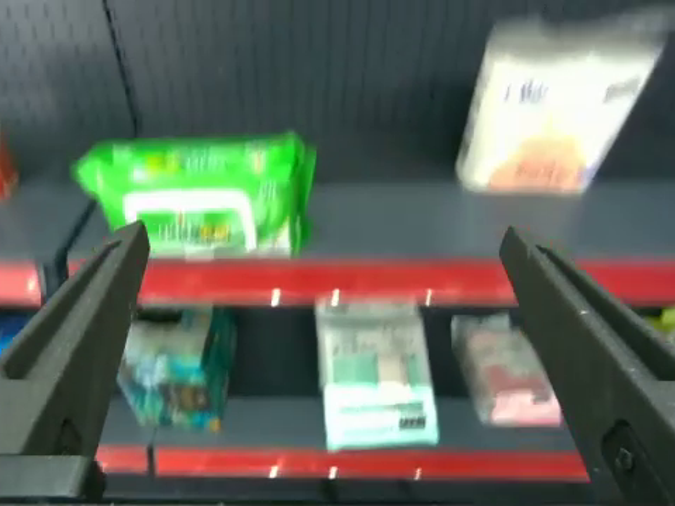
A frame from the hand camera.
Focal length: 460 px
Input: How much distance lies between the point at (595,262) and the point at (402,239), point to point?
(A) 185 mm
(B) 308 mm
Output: A
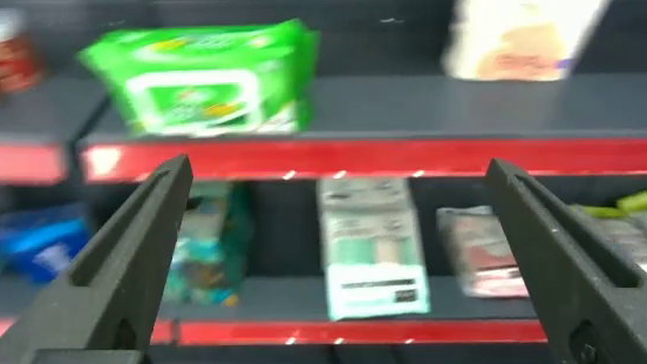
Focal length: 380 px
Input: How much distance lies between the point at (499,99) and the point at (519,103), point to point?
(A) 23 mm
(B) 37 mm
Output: A
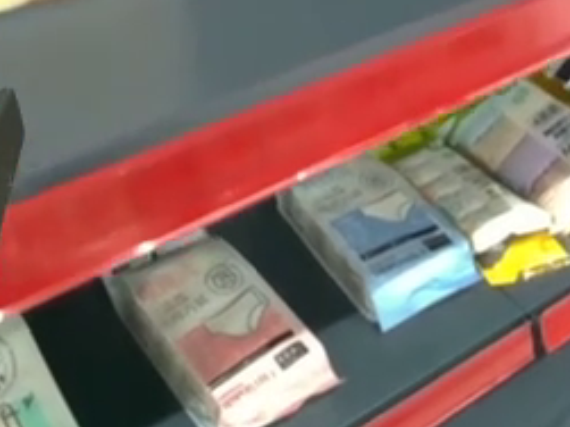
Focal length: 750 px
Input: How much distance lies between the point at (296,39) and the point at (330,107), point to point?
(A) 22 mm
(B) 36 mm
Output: B
